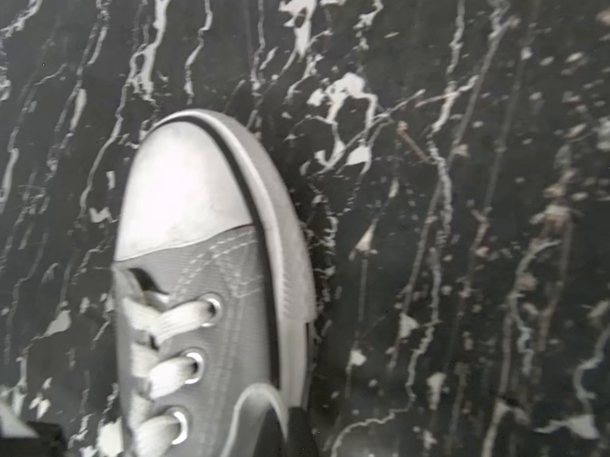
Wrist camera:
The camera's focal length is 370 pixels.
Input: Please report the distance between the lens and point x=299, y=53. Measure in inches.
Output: 6.8 inches
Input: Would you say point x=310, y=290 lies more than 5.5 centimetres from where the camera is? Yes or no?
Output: yes
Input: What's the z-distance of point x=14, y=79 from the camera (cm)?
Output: 27.0 centimetres
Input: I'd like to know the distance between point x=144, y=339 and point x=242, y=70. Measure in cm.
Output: 12.9 centimetres
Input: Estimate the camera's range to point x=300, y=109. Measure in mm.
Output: 167 millimetres
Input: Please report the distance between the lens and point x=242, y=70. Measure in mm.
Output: 184 millimetres
